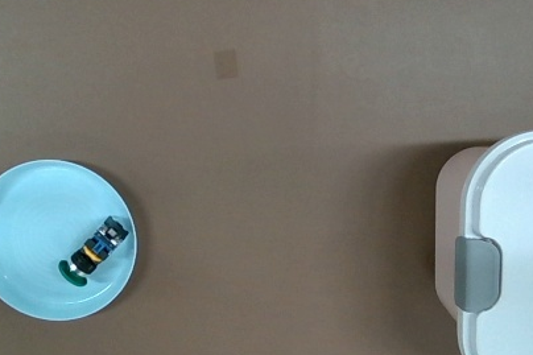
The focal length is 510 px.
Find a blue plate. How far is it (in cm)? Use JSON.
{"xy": [38, 211], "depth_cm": 58.1}
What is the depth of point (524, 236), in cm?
43.6
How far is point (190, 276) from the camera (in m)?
0.60
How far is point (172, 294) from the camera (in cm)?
60.1
